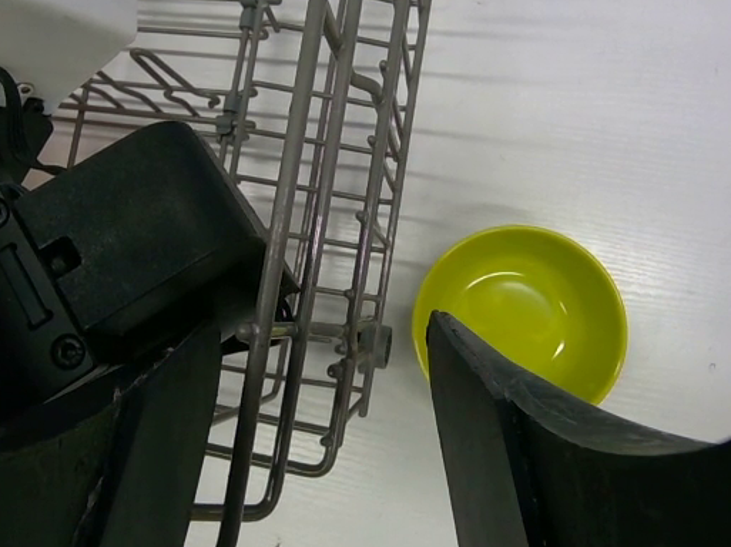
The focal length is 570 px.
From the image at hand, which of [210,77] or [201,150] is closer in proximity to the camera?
[201,150]

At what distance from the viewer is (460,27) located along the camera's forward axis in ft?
1.201

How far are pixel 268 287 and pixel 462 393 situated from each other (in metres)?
0.053

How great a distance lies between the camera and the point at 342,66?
0.176 meters

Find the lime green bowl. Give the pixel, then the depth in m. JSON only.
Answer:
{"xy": [527, 312], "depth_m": 0.350}

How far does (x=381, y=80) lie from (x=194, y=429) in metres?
0.298

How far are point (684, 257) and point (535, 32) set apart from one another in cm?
16.8

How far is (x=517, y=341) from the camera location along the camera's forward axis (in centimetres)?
35.0

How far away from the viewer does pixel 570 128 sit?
0.355 metres

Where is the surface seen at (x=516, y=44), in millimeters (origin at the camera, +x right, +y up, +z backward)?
(97, 148, -361)

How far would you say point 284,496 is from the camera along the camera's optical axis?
362mm

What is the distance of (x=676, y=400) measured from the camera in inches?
13.34

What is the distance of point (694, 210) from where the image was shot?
13.52 inches

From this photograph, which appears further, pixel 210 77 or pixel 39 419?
pixel 210 77

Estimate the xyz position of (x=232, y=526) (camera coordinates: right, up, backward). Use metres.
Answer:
(-0.033, -0.062, -0.139)

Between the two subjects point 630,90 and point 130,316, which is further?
point 630,90

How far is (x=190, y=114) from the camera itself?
380 mm

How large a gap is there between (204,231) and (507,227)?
23.7 centimetres
